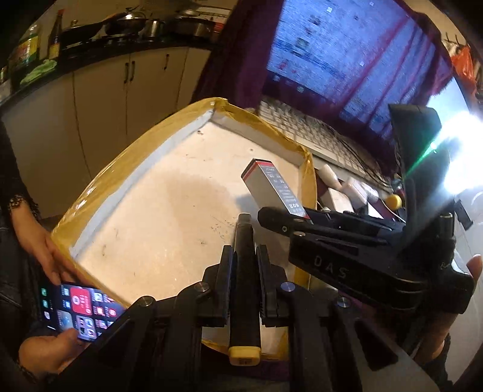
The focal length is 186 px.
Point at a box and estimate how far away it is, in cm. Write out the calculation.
Pixel: (272, 187)
Opposite edges: (256, 204), (287, 184)
Span in the image = √((287 − 256)² + (204 − 184)²) = 37 px
Actual span ≈ 3.4 cm
Depth = focal length × actual span ÷ span in the image = 186 × 3.4 ÷ 37 = 17.1 cm
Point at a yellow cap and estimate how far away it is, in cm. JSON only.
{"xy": [245, 356], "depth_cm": 5.2}
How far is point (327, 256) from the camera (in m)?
0.084
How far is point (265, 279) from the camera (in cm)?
8.5
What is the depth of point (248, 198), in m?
0.206
